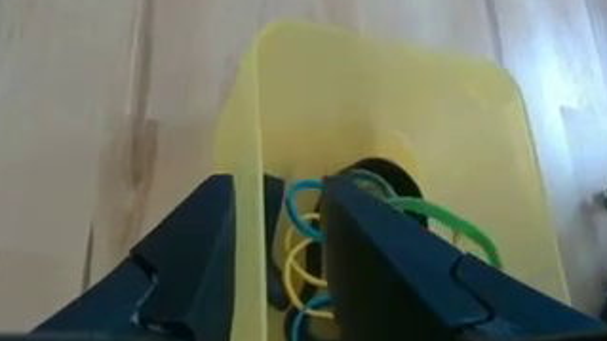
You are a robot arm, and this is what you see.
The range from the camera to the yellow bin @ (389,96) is 29 centimetres.
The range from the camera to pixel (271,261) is 25 centimetres.
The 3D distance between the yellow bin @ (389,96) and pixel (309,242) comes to 8 centimetres.
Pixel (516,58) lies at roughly 38 centimetres from the camera.
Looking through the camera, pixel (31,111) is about 24 centimetres away.
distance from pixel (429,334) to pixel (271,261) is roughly 19 centimetres
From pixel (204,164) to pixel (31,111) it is 8 centimetres.
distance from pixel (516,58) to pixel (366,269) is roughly 33 centimetres
